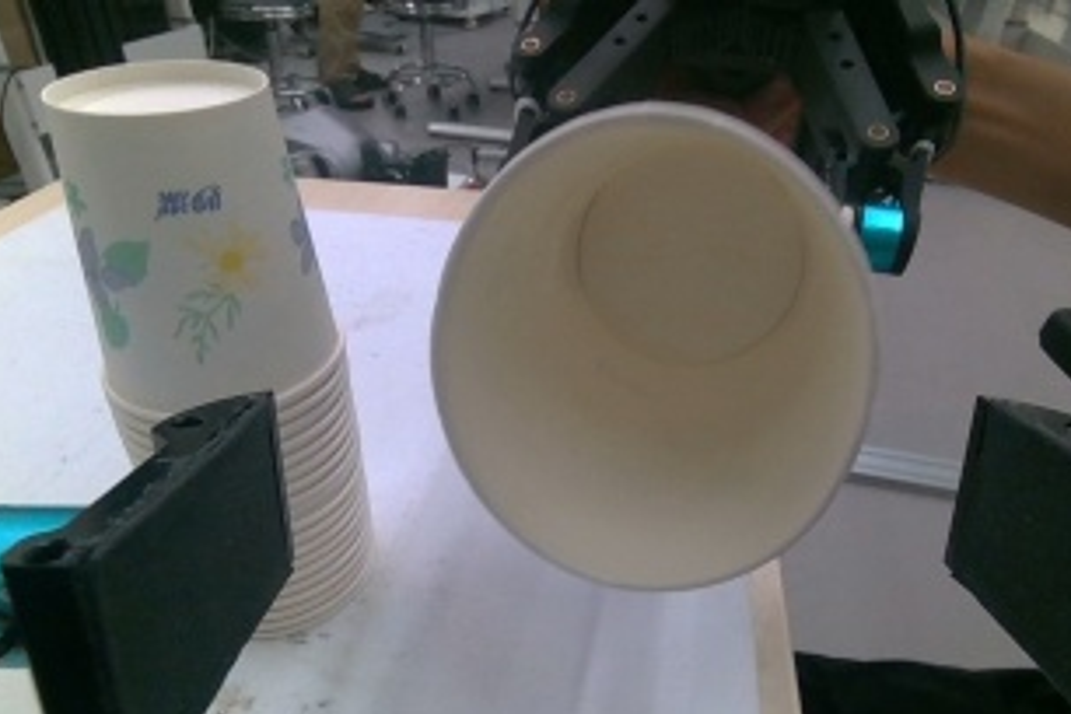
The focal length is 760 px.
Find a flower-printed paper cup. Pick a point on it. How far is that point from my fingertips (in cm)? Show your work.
Where the fingertips would meet: pixel (614, 470), depth ≈ 11.4 cm
Flower-printed paper cup: pixel (211, 309), depth ≈ 20.1 cm
Forward = object depth - fingertip depth = 20.1 - 11.4 = 8.7 cm
Right of the fingertips ≈ -9.9 cm
Down from the fingertips ≈ -3.7 cm
Straight-line distance = sqrt(forward^2 + right^2 + down^2) = sqrt(8.7^2 + (-9.9)^2 + (-3.7)^2) = 13.7 cm
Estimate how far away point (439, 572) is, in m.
0.304
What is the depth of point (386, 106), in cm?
320.2
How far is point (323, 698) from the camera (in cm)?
25.5
